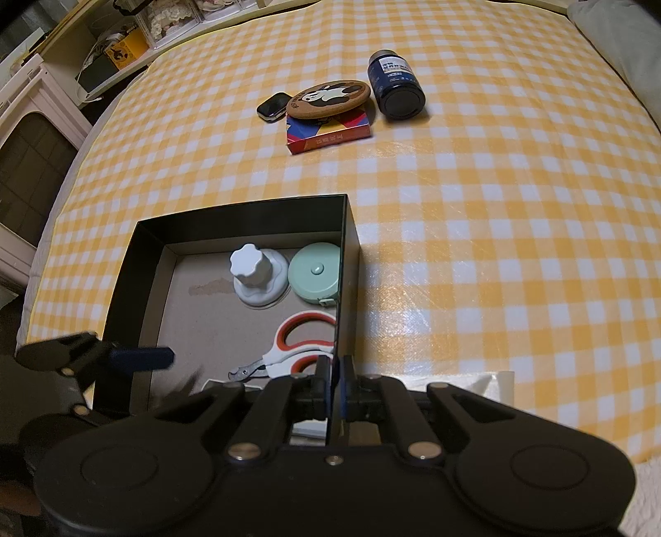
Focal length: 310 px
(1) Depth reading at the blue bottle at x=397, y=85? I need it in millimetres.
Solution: That's 254 mm.
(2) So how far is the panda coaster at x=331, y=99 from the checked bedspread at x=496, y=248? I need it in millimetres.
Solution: Around 225 mm, point to point.
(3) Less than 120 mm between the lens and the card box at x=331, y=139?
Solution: no
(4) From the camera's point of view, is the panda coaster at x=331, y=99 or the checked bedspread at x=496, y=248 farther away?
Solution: The panda coaster is the farther one.
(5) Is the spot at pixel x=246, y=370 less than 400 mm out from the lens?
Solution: yes
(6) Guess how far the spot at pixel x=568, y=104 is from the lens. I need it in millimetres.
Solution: The camera is 256 mm from the spot at pixel x=568, y=104.
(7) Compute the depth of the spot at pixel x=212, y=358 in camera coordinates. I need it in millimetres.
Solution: Estimated at 243 mm.
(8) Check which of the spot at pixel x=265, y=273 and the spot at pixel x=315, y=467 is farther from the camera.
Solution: The spot at pixel x=265, y=273 is the farther one.
